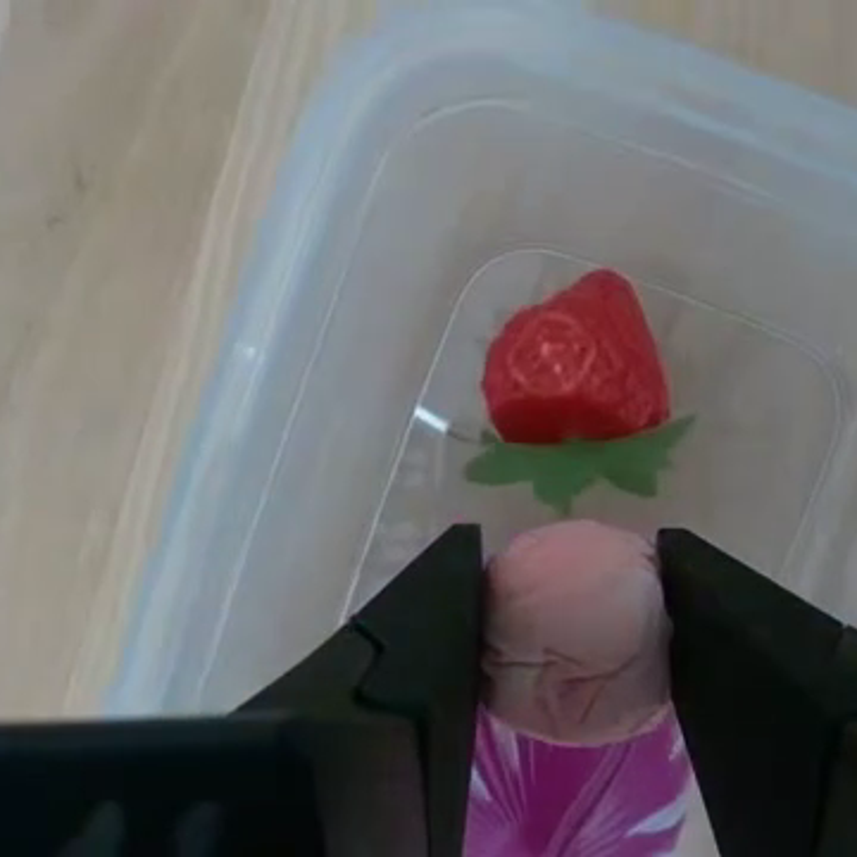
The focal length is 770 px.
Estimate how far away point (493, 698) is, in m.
0.092
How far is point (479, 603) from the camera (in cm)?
8.8
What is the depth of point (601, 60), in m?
0.143
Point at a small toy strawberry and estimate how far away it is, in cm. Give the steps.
Location: (577, 382)
Edge pixels: (518, 313), (595, 482)
Span in pixels = √((595 − 518)² + (482 − 313)²) = 186 px
Physical span ≈ 3.2 cm
Depth = focal length × physical span / span in pixels = 770 × 3.2 / 186 = 13.2 cm
